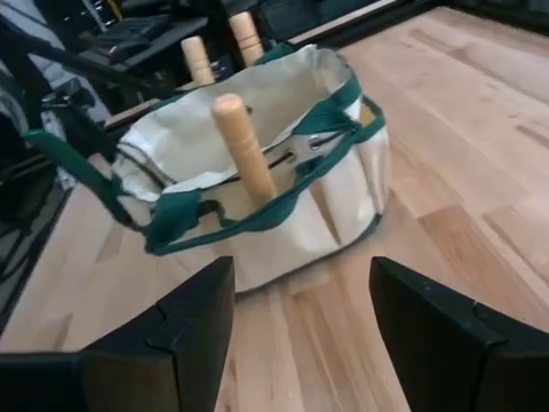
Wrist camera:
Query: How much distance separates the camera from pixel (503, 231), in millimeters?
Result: 282
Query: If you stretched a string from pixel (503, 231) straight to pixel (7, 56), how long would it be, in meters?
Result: 0.731
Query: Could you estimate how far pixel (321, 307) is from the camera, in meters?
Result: 0.290
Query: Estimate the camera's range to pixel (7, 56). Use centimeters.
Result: 59.0
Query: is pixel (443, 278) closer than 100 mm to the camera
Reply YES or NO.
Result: NO
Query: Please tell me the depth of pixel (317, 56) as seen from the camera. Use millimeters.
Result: 301
